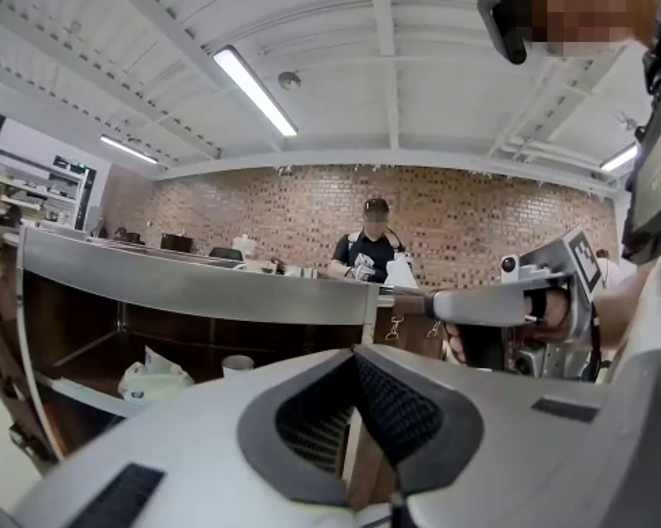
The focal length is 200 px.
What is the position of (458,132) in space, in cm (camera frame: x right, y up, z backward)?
(134.0, 137.9, -166.8)

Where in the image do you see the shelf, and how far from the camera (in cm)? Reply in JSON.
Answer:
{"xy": [198, 280], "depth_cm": 25.9}

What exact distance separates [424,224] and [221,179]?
2.850m

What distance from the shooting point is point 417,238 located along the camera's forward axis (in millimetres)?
2048

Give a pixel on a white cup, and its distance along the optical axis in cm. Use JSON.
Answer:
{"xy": [236, 364], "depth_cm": 42.0}

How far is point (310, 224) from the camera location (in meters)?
2.329

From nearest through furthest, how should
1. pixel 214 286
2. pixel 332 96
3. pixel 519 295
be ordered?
pixel 519 295 → pixel 214 286 → pixel 332 96

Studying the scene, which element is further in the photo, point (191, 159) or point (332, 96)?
point (191, 159)

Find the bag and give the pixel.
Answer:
(152, 378)

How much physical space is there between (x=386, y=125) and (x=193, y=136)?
2.681 meters

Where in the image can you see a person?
[371, 251]

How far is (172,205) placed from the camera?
2.945 metres

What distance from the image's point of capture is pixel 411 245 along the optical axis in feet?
6.777

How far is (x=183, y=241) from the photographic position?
2624 millimetres

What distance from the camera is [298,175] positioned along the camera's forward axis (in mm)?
2398

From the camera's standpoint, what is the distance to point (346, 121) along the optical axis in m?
1.931

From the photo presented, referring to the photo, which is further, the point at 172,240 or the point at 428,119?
the point at 172,240

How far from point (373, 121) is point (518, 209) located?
191.4cm

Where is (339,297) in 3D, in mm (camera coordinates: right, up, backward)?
(15, -57, -345)

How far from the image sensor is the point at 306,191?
2.362m

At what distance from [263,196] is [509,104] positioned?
2.834m
